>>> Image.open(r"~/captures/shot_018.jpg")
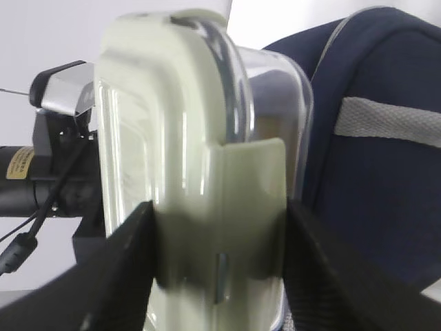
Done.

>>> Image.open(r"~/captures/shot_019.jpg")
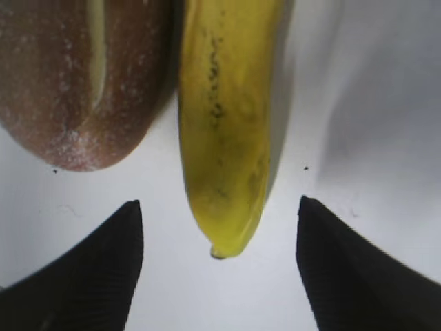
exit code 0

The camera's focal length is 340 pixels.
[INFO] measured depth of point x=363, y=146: 14.6 centimetres
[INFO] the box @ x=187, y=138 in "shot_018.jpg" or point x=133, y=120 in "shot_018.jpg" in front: The box @ x=187, y=138 in "shot_018.jpg"
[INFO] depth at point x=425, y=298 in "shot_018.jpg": 6.5 centimetres
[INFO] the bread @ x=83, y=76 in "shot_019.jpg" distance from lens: 10.5 centimetres
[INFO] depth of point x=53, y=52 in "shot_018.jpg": 76.0 centimetres
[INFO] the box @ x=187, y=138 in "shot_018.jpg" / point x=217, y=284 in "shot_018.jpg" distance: 4.5 centimetres
